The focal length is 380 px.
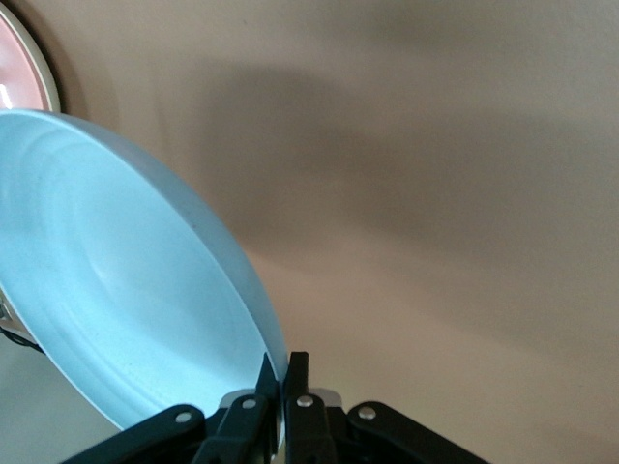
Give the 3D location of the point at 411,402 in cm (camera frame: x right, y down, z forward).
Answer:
(12.5, 21.2, 46.6)

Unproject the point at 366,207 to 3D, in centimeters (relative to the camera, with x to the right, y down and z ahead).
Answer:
(5.1, -2.5, 35.2)

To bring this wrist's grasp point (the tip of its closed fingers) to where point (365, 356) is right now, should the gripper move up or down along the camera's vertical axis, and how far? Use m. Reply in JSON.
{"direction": "down", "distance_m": 0.091}

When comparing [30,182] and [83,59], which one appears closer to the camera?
[30,182]

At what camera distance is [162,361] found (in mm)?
200

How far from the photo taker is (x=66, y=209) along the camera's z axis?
6.55 inches

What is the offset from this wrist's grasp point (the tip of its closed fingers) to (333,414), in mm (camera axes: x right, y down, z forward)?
(18, -3, -46)

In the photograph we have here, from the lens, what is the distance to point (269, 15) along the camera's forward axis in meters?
0.302

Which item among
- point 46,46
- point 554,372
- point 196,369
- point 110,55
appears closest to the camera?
point 196,369

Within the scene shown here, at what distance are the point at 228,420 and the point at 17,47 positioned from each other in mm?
501

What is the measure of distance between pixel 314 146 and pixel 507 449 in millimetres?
415

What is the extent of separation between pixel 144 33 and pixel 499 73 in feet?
1.053

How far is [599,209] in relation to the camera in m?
0.271

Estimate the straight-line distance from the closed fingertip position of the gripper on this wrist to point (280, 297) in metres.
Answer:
0.307

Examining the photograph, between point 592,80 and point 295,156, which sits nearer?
point 592,80

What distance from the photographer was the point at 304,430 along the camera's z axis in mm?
99

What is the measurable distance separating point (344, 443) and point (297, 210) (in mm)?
295

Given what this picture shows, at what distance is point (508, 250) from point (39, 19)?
0.535m

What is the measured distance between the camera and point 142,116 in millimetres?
415

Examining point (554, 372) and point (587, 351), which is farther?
point (554, 372)

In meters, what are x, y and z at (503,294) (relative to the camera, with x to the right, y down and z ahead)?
(0.174, 0.055, 0.338)

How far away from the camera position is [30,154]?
14.7 centimetres

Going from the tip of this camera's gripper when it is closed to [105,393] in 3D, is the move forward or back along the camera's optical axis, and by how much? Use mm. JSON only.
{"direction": "forward", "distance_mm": 48}

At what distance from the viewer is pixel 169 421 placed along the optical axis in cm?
10.5

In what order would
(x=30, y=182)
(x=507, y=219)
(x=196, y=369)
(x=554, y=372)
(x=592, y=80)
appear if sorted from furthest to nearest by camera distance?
1. (x=554, y=372)
2. (x=507, y=219)
3. (x=592, y=80)
4. (x=196, y=369)
5. (x=30, y=182)

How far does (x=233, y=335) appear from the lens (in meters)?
0.169

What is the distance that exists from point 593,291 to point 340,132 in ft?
0.808
